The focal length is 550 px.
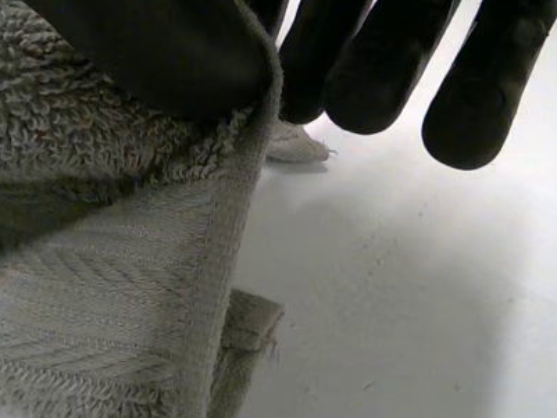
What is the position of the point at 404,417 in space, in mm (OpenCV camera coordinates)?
(30, 49, 134)

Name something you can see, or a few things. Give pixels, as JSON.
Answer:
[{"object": "towel", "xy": [20, 239]}]

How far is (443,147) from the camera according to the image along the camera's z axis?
11.2cm

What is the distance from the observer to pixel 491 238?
0.196m

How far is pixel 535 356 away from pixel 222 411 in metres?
0.090

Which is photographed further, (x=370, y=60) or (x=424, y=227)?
(x=424, y=227)

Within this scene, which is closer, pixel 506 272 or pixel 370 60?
pixel 370 60

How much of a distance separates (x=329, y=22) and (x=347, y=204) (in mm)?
77

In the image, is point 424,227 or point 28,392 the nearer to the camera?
point 28,392

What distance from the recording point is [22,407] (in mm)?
122

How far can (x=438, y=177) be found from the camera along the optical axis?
22.1cm

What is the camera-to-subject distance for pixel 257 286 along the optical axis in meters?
0.157

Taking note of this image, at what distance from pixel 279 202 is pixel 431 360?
0.072 meters

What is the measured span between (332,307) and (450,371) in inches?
1.38

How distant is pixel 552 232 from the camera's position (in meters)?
0.205

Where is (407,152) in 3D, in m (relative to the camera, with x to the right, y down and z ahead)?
(0.055, -0.024, 0.231)

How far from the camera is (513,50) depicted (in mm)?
108

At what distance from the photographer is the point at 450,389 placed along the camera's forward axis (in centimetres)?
14.2
